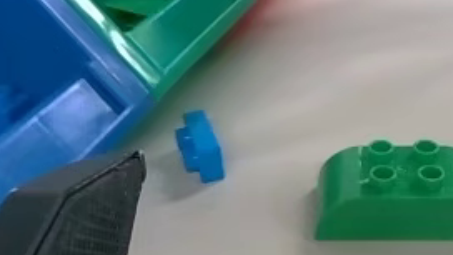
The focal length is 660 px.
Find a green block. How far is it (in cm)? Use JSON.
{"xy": [422, 192], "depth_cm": 22.1}
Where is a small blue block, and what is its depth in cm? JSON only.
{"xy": [199, 145], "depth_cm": 25.8}
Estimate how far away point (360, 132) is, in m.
0.286
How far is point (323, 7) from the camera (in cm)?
40.7
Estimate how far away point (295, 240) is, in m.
0.230
